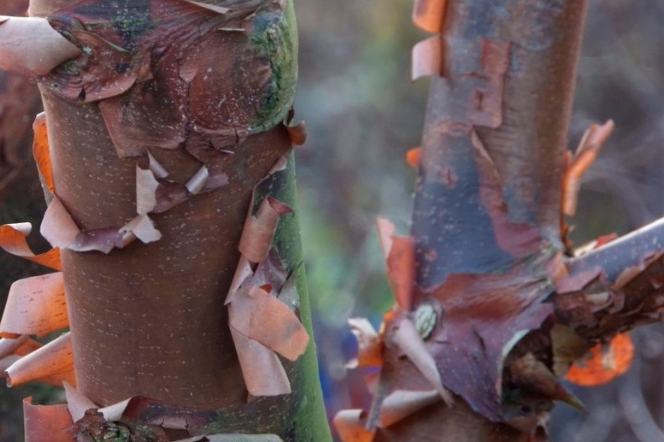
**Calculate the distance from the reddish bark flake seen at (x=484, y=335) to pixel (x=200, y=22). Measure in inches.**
~8.1 inches

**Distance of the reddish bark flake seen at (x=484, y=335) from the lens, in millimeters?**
~480 millimeters

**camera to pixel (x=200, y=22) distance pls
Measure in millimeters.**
~320 millimeters

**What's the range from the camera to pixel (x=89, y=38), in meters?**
~0.320 meters

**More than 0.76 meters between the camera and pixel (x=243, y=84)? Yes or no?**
no

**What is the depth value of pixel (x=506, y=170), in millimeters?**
~489 millimeters

